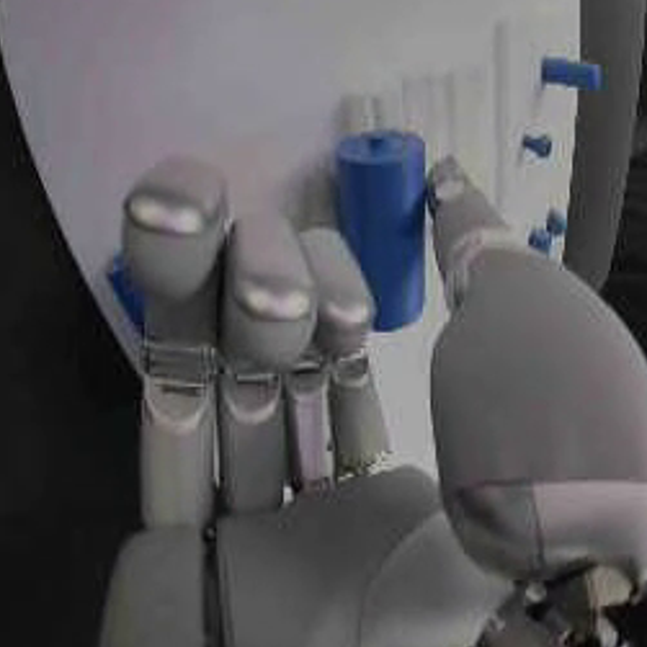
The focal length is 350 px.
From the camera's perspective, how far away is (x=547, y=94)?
20.6cm

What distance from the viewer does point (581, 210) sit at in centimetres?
34.6

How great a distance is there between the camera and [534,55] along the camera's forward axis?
181 millimetres

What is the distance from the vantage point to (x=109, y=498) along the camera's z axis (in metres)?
0.14

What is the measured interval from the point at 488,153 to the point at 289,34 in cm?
14.4

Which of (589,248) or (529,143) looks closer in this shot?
(529,143)

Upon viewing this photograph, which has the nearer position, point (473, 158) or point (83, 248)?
point (83, 248)

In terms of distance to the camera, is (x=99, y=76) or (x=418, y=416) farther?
(x=418, y=416)

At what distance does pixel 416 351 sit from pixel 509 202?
11.4 centimetres

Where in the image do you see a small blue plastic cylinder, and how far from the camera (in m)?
(382, 228), 0.133 m

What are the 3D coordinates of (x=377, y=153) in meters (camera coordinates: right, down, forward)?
(0.020, -0.051, 0.125)

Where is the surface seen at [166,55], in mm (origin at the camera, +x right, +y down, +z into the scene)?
(-52, -64, 92)

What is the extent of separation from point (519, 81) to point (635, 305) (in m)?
1.46

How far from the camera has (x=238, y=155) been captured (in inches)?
4.63

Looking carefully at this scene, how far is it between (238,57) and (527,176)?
0.23 m

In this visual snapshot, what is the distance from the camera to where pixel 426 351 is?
0.23m

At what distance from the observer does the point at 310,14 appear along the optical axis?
108 millimetres

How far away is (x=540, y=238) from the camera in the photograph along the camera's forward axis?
26.5cm
